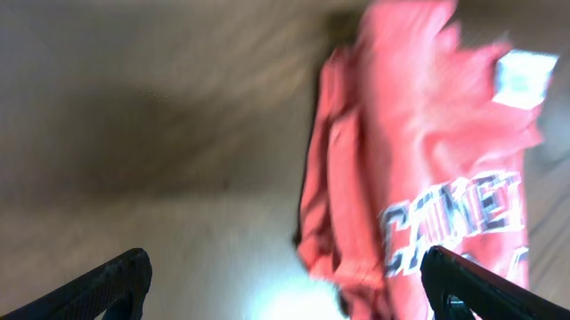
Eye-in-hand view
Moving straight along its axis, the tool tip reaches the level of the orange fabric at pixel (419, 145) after 4.7 inches.
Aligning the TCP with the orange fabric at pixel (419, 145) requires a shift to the right.
